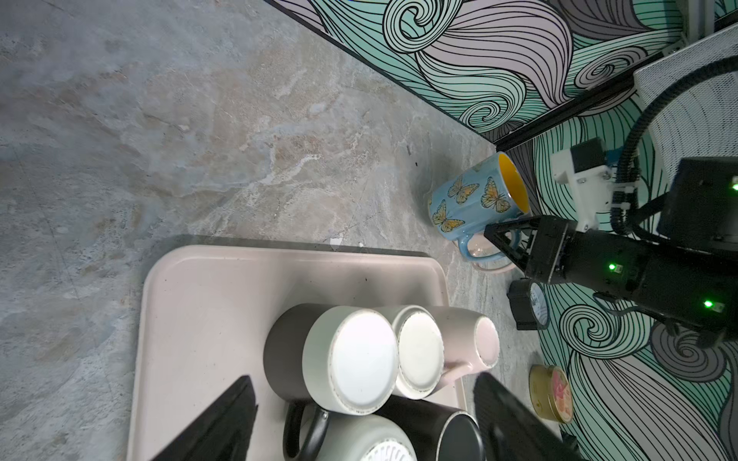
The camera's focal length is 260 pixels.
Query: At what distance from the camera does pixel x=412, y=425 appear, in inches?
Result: It's about 10.0 inches away.
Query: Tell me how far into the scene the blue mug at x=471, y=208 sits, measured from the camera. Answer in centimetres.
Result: 34.8 centimetres from the camera.
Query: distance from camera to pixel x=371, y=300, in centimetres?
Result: It's about 33.6 centimetres away.
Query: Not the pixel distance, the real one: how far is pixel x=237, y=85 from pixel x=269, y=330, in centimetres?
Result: I'd say 25.7 centimetres.
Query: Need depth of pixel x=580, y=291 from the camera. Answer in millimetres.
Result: About 633 millimetres.
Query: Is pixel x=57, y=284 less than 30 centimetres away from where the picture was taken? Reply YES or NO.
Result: YES
